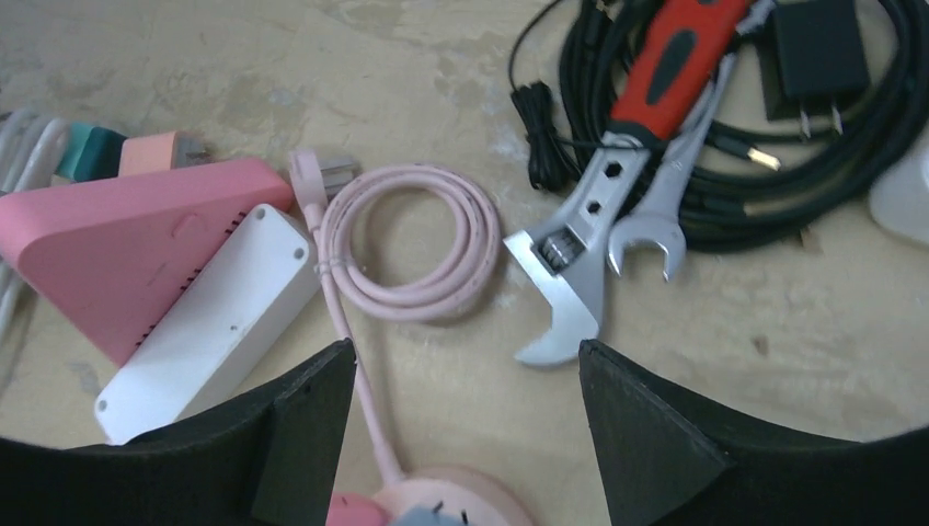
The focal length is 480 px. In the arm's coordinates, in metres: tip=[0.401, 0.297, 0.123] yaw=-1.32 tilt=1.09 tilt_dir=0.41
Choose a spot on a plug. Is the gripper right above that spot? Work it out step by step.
Plug: at (811, 46)
Going straight down, the gripper lands at: (525, 369)
Offset right in the picture ≈ 0.139 m
Offset up in the picture ≈ 0.140 m
Picture right, in the arm's axes = (cos(yaw), sin(yaw)) = (cos(-1.32), sin(-1.32)) = (0.248, -0.969)
Picture up, in the arm's axes = (-sin(yaw), cos(yaw)) = (0.969, 0.248)
Move = offset right × picture right + offset up × picture up = 0.139 × (0.248, -0.969) + 0.140 × (0.969, 0.248) = (0.170, -0.100) m
Target = tip + move = (0.401, 0.297) + (0.170, -0.100) = (0.571, 0.197) m
Length of the move = √(0.170² + (-0.100)²) = 0.197 m
Lined up (within 0.02 m)? 0.197 ≥ 0.02, so no
